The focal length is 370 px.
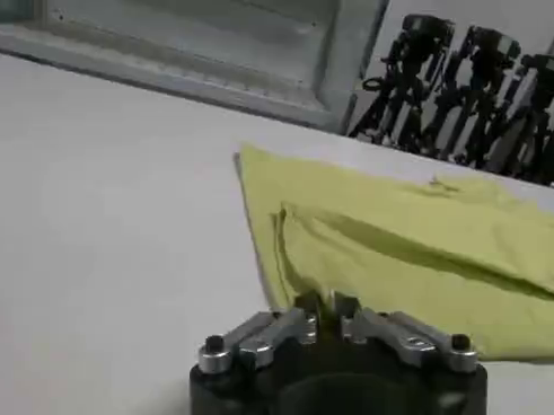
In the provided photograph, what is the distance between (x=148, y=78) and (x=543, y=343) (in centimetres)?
98.7

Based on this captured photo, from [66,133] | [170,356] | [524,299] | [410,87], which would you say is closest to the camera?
[170,356]

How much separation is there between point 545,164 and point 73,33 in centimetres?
161.8

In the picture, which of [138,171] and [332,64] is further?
[332,64]

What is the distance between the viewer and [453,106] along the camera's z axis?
46.51 inches

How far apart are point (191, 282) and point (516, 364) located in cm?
20.8

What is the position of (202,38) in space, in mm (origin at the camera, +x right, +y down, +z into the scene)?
(-249, -569, 1281)

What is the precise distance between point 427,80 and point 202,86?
0.637m

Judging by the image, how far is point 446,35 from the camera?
1.005 metres

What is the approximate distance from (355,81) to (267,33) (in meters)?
0.511

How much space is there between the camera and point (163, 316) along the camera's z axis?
0.195 metres

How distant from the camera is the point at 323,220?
314 millimetres

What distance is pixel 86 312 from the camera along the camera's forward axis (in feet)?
0.610

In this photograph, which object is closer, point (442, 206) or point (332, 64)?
point (442, 206)

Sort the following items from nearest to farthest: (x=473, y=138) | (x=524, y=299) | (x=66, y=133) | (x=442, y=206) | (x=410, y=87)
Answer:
(x=524, y=299) < (x=66, y=133) < (x=442, y=206) < (x=410, y=87) < (x=473, y=138)

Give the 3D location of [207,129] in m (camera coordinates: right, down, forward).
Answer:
(-0.087, -0.099, 0.478)

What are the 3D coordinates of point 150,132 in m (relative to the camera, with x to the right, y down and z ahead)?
(-0.137, -0.082, 0.418)

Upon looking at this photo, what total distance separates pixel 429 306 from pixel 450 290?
0.118ft

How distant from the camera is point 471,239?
36.8cm

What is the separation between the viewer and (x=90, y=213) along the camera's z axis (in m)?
0.260

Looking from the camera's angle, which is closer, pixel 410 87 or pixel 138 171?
pixel 138 171

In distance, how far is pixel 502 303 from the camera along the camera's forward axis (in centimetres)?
27.4

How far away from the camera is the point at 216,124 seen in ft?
1.644
